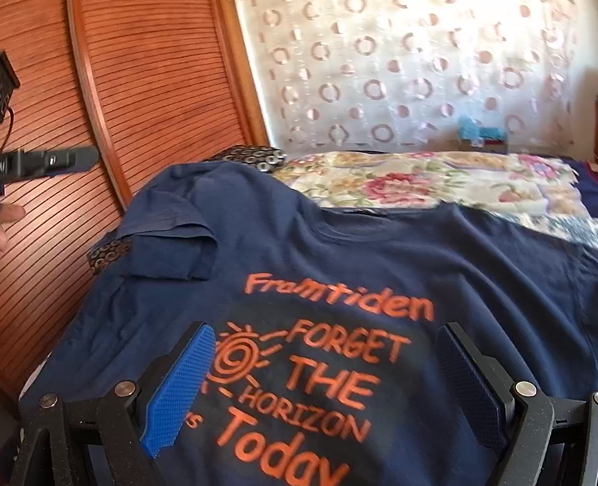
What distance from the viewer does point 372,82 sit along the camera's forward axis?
5.848 ft

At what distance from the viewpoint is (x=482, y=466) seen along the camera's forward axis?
0.11 metres

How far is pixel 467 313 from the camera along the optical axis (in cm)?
20.7

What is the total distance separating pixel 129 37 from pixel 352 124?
5.268ft

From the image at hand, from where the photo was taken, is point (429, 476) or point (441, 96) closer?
point (429, 476)

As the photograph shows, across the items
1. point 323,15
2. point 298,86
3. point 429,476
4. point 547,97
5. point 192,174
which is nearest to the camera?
point 429,476

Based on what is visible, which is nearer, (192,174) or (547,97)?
(192,174)

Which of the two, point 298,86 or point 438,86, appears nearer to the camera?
point 438,86

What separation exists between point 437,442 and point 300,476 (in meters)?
0.08

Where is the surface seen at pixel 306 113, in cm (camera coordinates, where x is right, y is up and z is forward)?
(4.4, 95.4, 211.6)

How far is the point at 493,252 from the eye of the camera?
0.25 metres

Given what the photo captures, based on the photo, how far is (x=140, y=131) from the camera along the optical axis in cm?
84.9

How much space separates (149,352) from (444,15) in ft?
6.85

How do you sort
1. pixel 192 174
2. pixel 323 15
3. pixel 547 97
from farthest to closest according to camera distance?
pixel 323 15
pixel 547 97
pixel 192 174

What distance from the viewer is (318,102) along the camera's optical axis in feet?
6.67

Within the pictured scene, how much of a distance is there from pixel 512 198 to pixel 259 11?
2098 millimetres

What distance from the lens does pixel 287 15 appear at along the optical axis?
1.72 metres

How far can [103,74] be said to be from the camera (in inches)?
26.92

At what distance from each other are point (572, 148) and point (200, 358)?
89.53 inches

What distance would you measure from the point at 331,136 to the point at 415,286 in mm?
2048

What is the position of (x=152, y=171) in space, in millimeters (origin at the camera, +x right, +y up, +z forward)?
(-489, 235, 913)

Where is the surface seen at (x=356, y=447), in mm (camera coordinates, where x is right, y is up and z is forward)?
(32, -123, 151)

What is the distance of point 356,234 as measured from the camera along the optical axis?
0.36 metres
